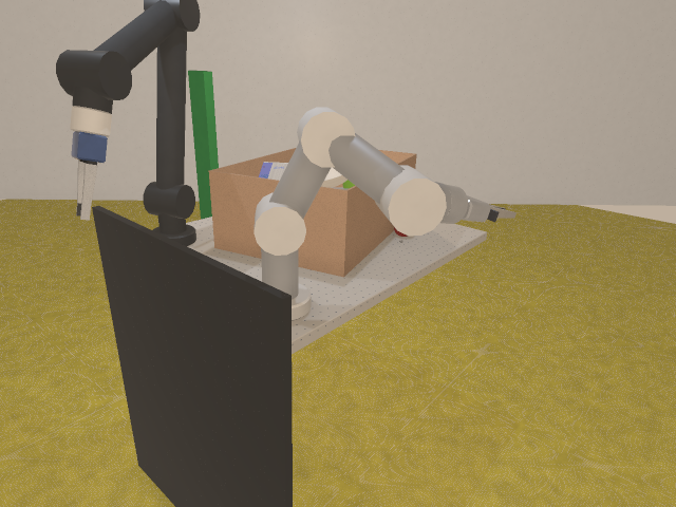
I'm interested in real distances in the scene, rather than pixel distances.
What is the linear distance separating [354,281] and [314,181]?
34.2 centimetres

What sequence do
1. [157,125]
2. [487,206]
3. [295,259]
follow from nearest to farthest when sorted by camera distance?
[487,206]
[295,259]
[157,125]

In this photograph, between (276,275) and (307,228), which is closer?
(276,275)

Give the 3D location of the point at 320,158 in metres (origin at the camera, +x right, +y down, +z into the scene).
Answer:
(-0.031, -0.169, 0.803)

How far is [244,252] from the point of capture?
1.227m

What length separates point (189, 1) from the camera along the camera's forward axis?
1.144 metres

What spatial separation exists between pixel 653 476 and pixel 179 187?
1904 millimetres

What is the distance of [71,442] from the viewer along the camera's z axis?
5.523 ft

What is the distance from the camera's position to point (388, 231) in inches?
55.14

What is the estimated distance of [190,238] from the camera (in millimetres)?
1273

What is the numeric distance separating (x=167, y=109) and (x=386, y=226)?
691 mm

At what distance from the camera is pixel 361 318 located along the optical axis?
8.518ft

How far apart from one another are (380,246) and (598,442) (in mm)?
1267

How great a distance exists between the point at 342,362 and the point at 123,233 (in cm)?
133.2

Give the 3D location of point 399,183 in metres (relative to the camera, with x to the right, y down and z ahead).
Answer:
(0.099, -0.112, 0.717)

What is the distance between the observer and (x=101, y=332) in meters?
2.374

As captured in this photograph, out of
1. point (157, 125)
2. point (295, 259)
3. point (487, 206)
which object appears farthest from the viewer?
point (157, 125)

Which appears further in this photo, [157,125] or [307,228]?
[157,125]

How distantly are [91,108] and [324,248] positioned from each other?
0.582m

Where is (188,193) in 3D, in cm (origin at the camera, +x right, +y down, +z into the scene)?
(-41.7, -16.7, 125.1)

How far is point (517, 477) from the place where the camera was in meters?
1.601

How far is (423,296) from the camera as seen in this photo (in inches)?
113.41

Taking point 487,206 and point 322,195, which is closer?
point 487,206
